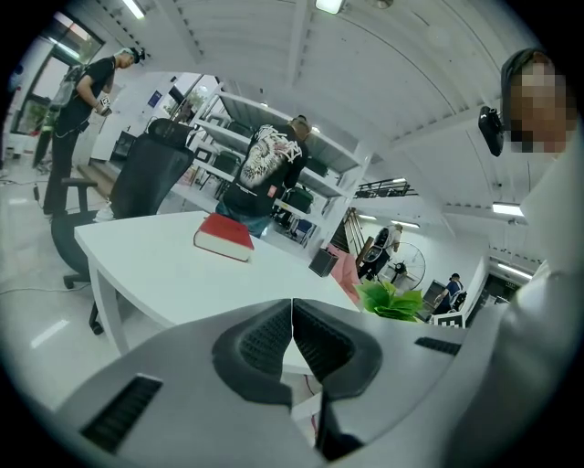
[request] depth check: the spot at (380, 113) beyond the plant near (391, 299)? True or false?
[reply] True
[request] depth check: the spot at (180, 218) beyond the spot at (408, 146)? True or false?
[reply] False
[request] depth check: the spot at (178, 301) beyond the spot at (207, 303)? True or false?
[reply] False
